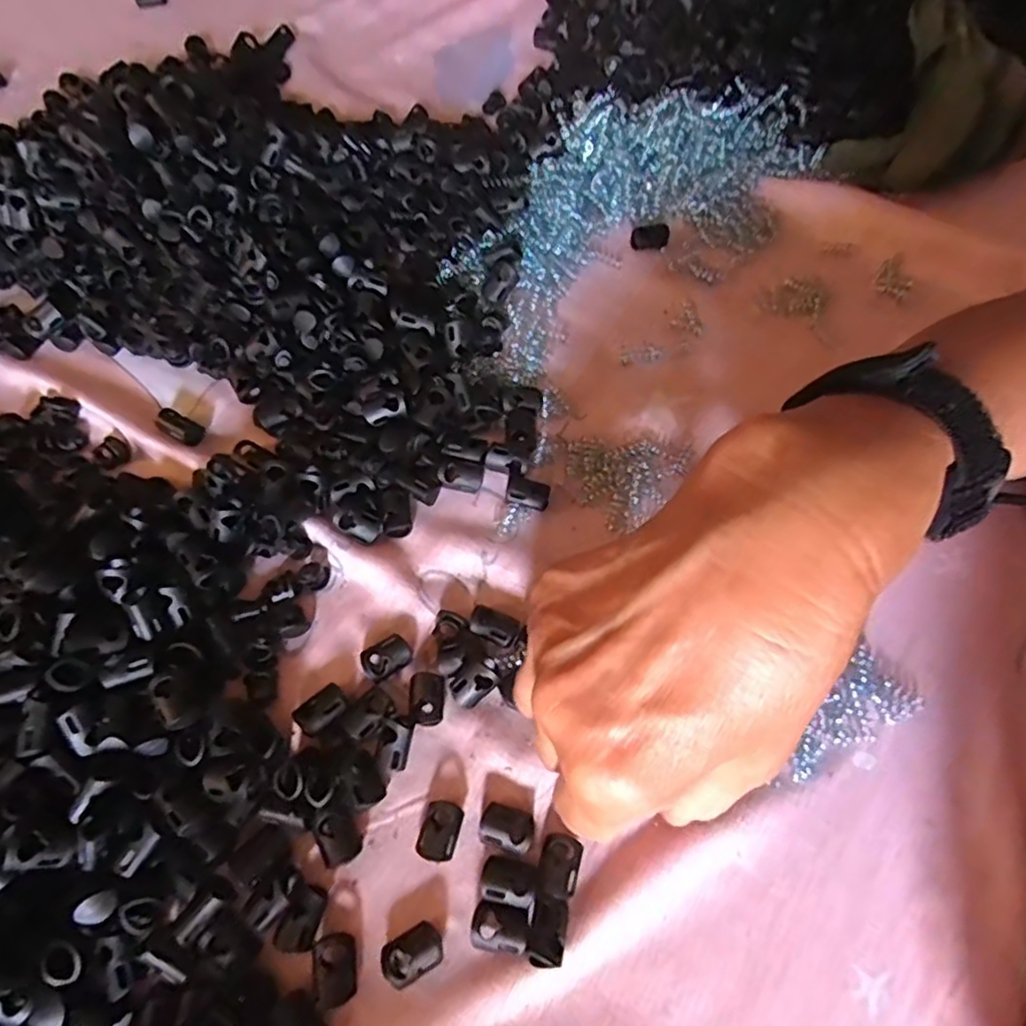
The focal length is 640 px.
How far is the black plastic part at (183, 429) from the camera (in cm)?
30.1
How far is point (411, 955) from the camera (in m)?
0.217
